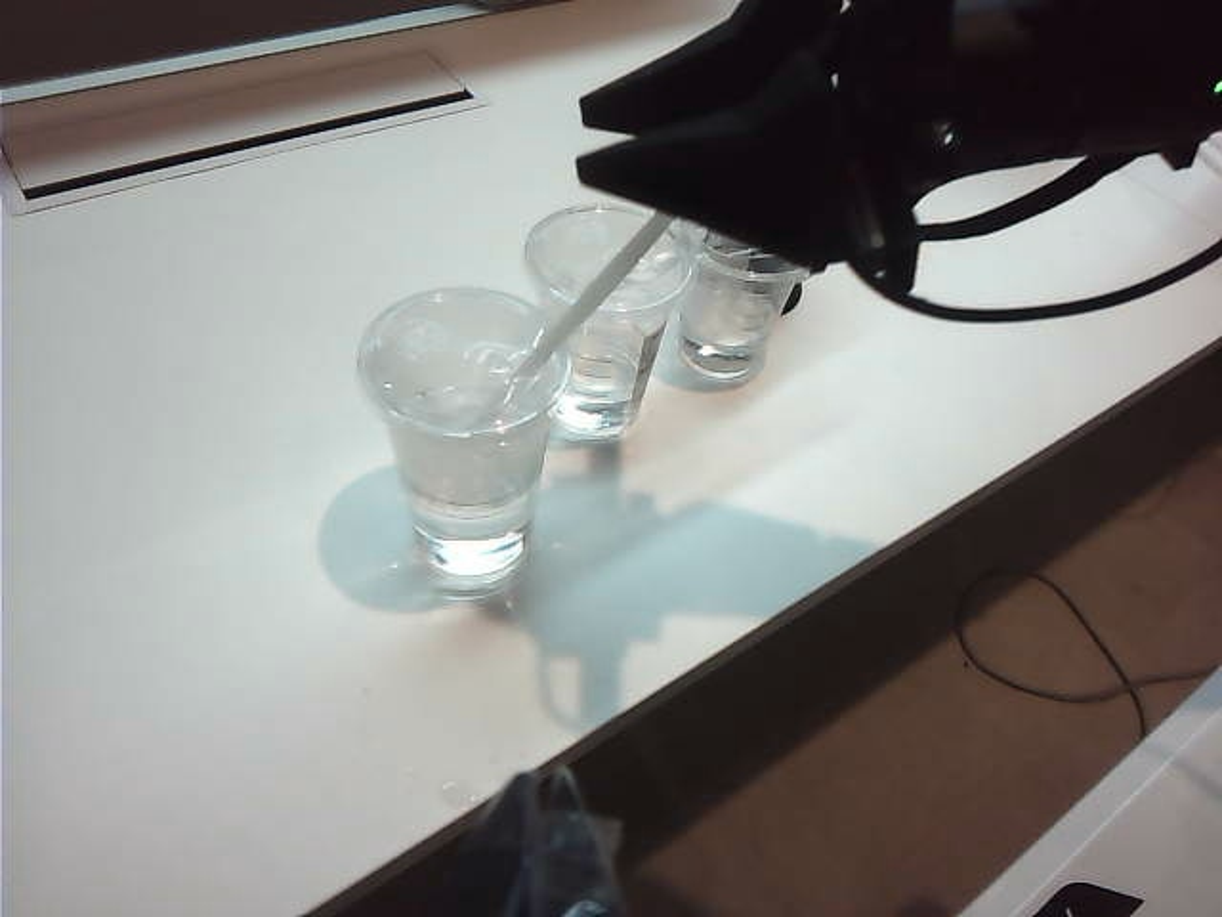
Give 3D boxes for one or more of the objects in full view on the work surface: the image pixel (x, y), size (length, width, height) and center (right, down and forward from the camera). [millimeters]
1. clear plastic cup: [436, 365], [86, 75, 151], [-76, -2, 455] mm

